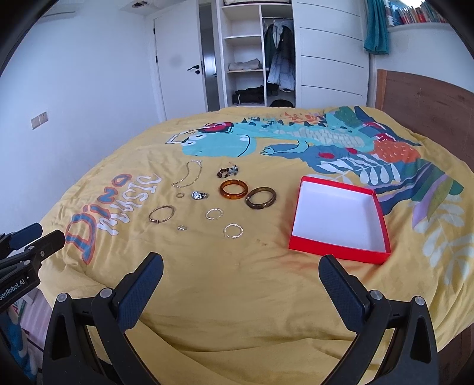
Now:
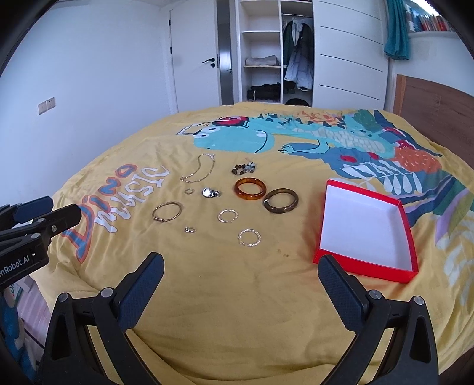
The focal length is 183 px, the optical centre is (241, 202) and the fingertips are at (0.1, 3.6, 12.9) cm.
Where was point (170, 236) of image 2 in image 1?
[165, 234]
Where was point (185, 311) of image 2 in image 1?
[181, 293]
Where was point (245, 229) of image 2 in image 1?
[229, 224]
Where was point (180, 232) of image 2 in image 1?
[174, 230]
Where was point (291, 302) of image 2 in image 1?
[269, 283]
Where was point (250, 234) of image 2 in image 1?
[234, 228]
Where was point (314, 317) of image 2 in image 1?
[291, 295]
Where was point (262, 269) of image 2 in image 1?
[244, 257]
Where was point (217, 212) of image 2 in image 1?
[204, 211]
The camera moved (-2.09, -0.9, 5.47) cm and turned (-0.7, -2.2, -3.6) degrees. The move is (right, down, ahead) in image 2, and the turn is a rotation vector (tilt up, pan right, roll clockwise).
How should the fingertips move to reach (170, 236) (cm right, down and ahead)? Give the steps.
In image 1: (165, 234)
Lens distortion: small
Corrected for the turn = (165, 234) rotated by (0.7, 2.2, 3.6) degrees = (171, 227)
Parallax in y = 227 − 236 = -9 px, too small to triangulate
Estimated depth ≈ 32.2 cm
Right of the camera ≈ -13.3 cm
Down from the camera ≈ 6.5 cm
Offset = (right, down, depth) − fingertips = (-13.3, 6.5, 32.2) − (0.1, 3.6, 12.9) = (-13.4, 2.9, 19.3) cm
Would closing now pinch that exact spot? no
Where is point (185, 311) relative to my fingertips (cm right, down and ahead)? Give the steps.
In image 1: (181, 293)
Lens distortion: too large to triangulate
Estimated depth ≈ 21.1 cm
Right of the camera ≈ -7.6 cm
Down from the camera ≈ 15.1 cm
Offset = (right, down, depth) − fingertips = (-7.6, 15.1, 21.1) − (0.1, 3.6, 12.9) = (-7.7, 11.5, 8.2) cm
Would closing now pinch that exact spot? no
